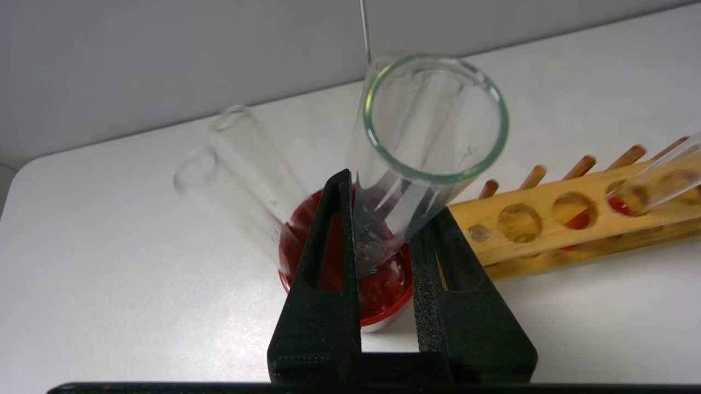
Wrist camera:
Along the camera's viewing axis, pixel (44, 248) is 32.8 cm out.
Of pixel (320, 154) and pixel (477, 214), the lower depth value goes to pixel (477, 214).
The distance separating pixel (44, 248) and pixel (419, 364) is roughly 39.9 cm.
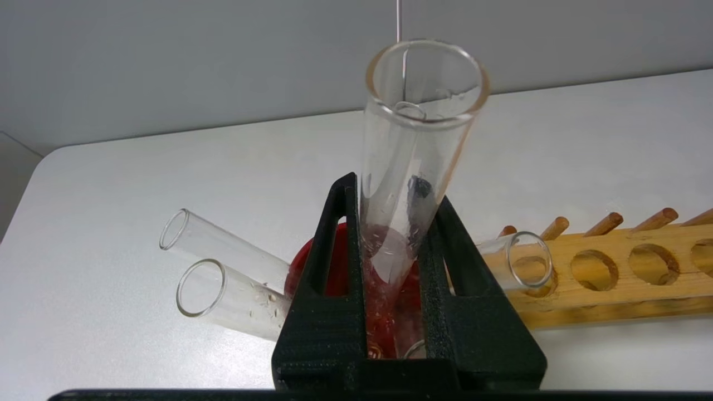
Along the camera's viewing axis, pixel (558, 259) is 18.5 cm out.
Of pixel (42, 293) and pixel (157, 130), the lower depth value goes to pixel (42, 293).
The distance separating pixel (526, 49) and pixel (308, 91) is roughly 19.7 cm.
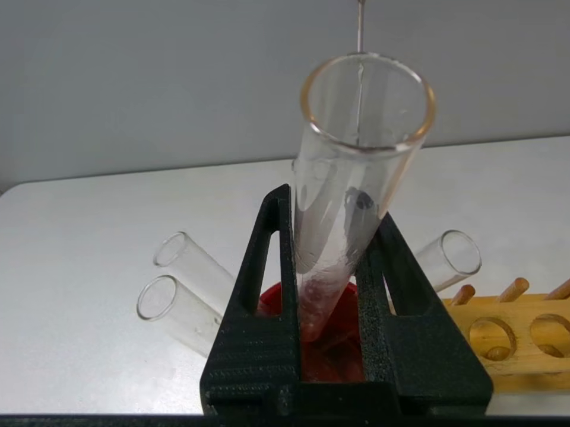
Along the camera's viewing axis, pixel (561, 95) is 32.0 cm out.
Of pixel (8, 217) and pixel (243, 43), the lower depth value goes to pixel (243, 43).
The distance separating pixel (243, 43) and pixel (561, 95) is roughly 26.9 cm.
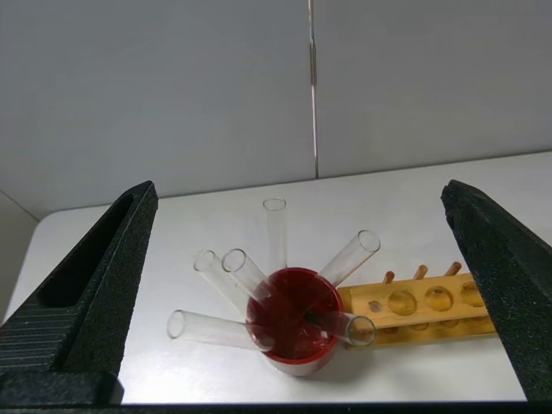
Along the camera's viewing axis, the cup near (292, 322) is 33.4 cm out.
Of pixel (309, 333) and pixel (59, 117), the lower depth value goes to pixel (309, 333).
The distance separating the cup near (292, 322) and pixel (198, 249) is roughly 17.5 cm.
